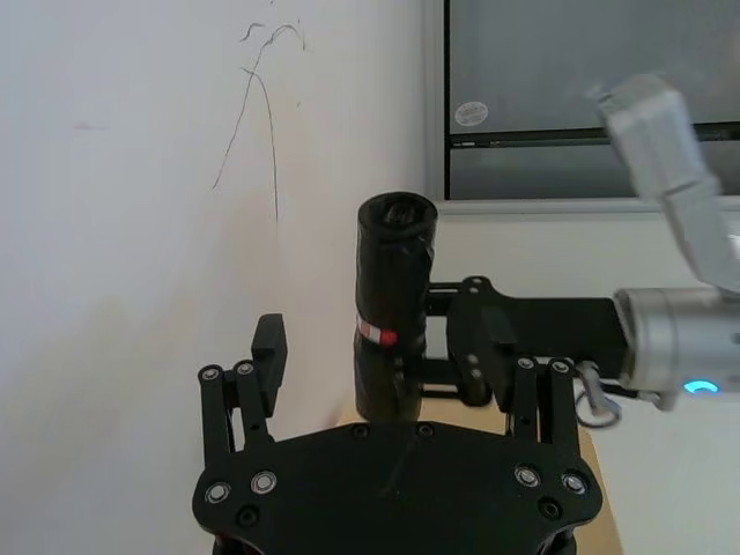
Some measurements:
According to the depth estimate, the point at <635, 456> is seventy-three centimetres from the camera.
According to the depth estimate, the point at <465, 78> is one hundred seven centimetres from the camera.
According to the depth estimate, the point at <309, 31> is thirty-eight centimetres from the camera.
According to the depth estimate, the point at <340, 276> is fifty centimetres from the camera.
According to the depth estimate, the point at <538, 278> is eighty-four centimetres from the camera.
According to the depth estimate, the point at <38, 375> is seventeen centimetres from the camera.
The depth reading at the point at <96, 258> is nineteen centimetres.
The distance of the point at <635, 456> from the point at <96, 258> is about eighty-two centimetres.
